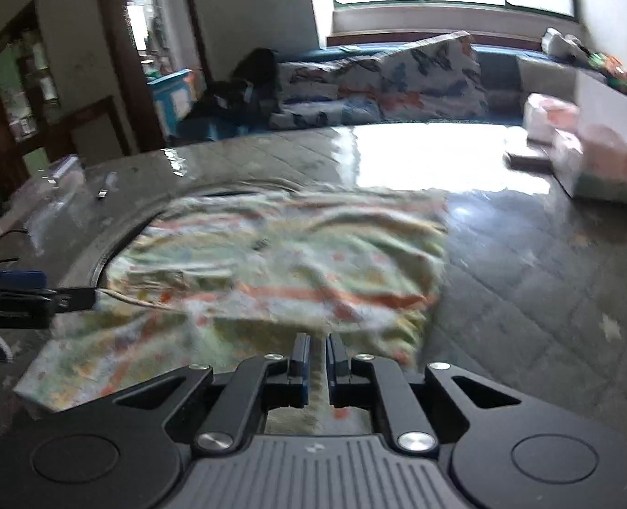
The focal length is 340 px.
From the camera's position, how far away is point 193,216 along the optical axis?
1.295 feet

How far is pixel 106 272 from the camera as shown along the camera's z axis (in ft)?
1.061

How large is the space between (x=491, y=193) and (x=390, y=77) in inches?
62.64

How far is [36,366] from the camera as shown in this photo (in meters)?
0.202

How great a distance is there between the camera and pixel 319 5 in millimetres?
1770

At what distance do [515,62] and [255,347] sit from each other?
2.075 m

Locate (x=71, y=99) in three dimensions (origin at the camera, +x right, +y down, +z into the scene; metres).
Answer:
(-2.158, -1.388, 2.257)

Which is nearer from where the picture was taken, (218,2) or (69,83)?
(218,2)

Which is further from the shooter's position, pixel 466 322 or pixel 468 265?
pixel 468 265

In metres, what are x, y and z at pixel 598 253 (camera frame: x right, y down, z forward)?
(0.263, -0.002, 0.235)

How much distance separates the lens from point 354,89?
5.583 feet

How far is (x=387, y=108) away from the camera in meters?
1.665

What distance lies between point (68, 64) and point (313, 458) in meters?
3.378

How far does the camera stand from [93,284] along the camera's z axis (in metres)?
0.320

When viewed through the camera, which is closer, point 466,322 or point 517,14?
point 466,322

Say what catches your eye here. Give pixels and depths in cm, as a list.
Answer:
- garment (278, 262): 29.3 cm

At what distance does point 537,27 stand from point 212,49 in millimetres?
2424

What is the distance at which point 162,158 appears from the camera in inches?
24.51
